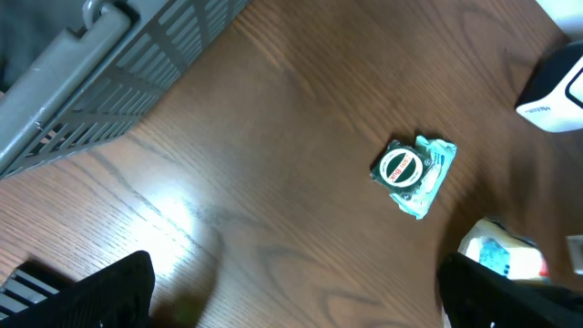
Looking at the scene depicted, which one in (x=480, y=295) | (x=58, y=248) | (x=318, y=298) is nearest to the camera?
(x=480, y=295)

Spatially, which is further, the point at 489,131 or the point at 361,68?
the point at 489,131

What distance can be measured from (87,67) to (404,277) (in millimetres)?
484

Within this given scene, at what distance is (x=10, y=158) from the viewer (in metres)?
0.145

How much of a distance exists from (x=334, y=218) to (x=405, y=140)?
0.159 meters

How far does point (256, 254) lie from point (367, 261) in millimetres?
171

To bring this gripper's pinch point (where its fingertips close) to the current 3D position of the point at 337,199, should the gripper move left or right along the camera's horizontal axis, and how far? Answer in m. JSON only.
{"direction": "right", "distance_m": 0.065}

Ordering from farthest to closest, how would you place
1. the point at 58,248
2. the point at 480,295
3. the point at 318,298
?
the point at 318,298
the point at 58,248
the point at 480,295

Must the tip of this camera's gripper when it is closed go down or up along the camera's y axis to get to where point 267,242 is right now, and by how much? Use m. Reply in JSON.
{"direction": "down", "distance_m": 0.077}

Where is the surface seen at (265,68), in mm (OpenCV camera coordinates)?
(-38, -128, 396)

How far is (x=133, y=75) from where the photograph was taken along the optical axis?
20.5cm

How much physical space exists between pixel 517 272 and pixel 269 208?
1.088 ft

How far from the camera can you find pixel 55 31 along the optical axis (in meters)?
0.332

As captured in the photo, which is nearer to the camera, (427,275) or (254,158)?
(254,158)

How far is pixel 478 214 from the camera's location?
485 millimetres

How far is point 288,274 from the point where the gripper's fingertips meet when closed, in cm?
35.8

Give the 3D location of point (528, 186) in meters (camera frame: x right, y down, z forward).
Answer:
(0.403, 0.037, 0.501)

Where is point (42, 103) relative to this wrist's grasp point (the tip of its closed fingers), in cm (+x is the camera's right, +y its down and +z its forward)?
(-11.8, -6.3, 4.3)

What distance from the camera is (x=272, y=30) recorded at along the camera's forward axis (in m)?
0.393

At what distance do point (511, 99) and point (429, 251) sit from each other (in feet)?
0.925

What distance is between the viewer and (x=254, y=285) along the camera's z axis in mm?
422

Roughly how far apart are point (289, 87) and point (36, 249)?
0.379m

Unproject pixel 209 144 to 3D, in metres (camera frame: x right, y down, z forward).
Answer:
(-0.112, -0.027, 0.391)

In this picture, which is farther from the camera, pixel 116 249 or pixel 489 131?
pixel 489 131

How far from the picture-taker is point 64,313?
0.062 metres

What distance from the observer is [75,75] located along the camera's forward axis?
0.460ft

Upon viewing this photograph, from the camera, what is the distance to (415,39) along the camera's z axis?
1.425ft
